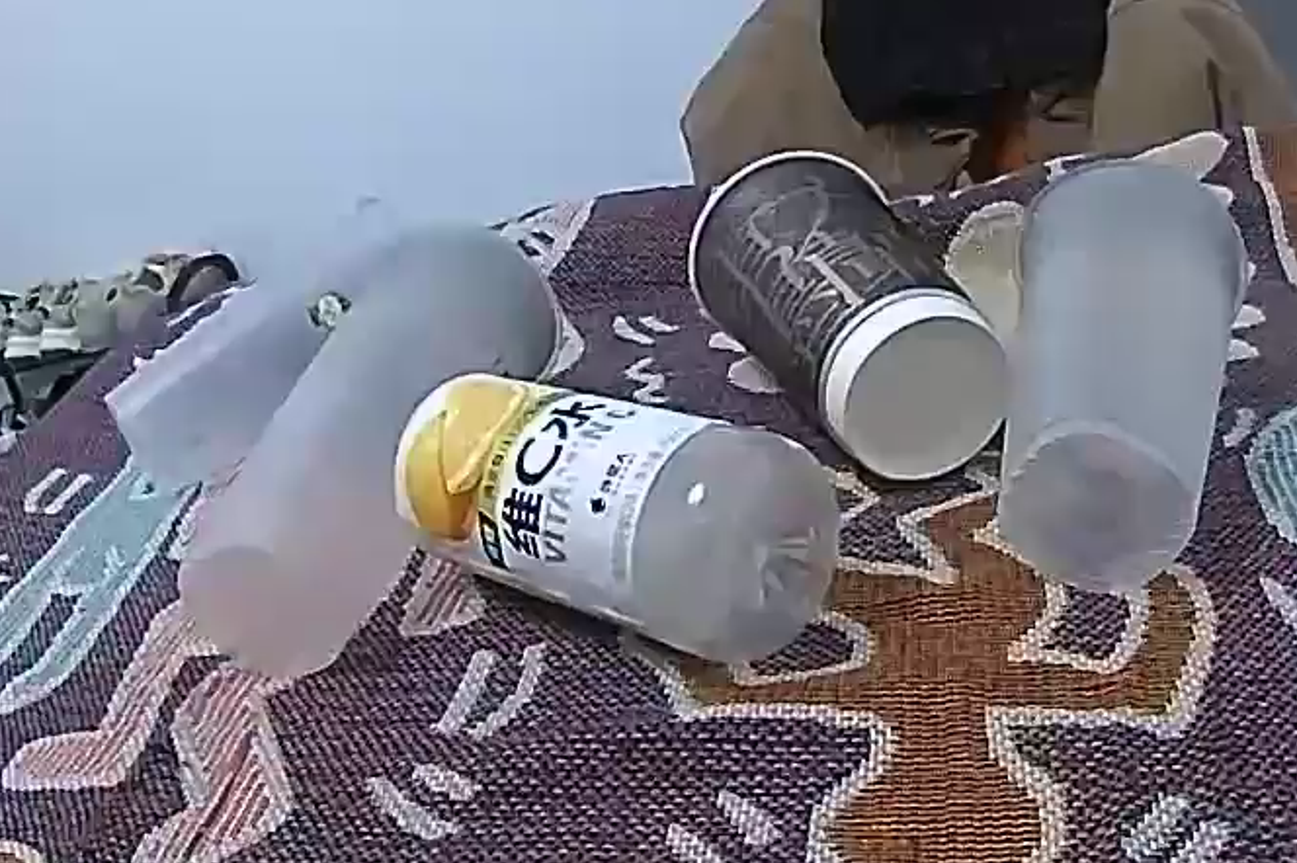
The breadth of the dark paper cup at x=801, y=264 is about 6.8 centimeters.
